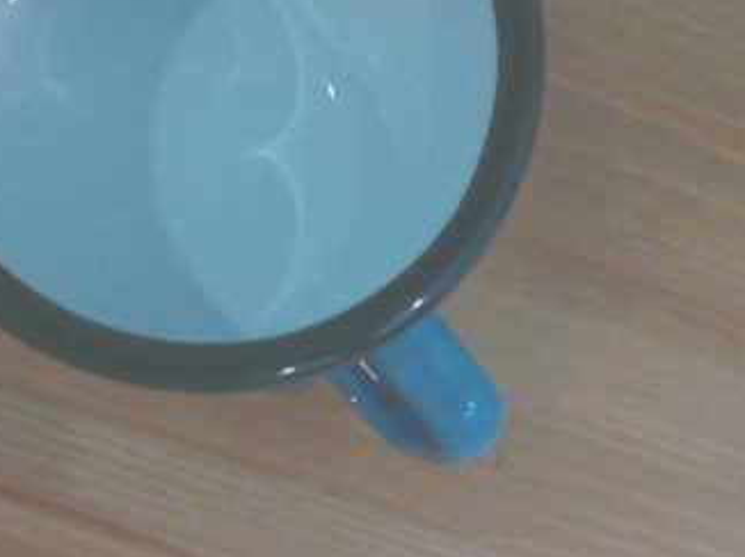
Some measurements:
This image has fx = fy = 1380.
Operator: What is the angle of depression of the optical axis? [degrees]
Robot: 75°
